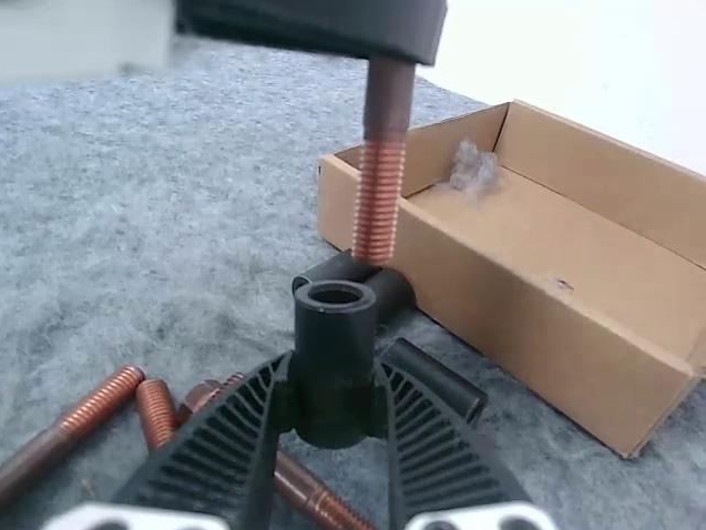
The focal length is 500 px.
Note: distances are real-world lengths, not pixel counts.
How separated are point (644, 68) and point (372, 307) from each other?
337 mm

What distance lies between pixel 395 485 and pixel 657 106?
36.7 centimetres

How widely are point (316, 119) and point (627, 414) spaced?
10.56 inches

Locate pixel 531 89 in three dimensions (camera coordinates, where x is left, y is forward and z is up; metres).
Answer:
(-0.143, 0.400, 0.141)

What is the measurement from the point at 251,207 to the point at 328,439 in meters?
0.155

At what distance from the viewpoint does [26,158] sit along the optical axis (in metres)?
0.258

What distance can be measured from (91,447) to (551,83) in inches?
15.25

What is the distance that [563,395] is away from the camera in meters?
0.165

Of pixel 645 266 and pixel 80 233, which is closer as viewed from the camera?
pixel 80 233

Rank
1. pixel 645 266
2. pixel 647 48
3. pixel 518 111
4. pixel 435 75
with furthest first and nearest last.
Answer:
pixel 435 75
pixel 647 48
pixel 518 111
pixel 645 266

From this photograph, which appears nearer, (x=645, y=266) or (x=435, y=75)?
(x=645, y=266)

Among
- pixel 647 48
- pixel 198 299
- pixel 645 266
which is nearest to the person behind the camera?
pixel 198 299

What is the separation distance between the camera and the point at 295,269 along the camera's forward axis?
217mm

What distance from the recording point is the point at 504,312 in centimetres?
17.0

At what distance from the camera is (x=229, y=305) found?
0.195 meters

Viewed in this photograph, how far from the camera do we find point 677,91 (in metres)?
0.338

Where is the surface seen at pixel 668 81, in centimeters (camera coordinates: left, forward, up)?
(-21.6, 33.8, 12.6)

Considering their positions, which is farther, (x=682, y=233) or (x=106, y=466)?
(x=682, y=233)

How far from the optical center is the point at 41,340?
171mm

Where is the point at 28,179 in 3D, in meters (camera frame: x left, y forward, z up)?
(0.156, 0.244, 0.041)

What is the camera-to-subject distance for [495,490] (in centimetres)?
8.2

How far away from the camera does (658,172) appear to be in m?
0.253
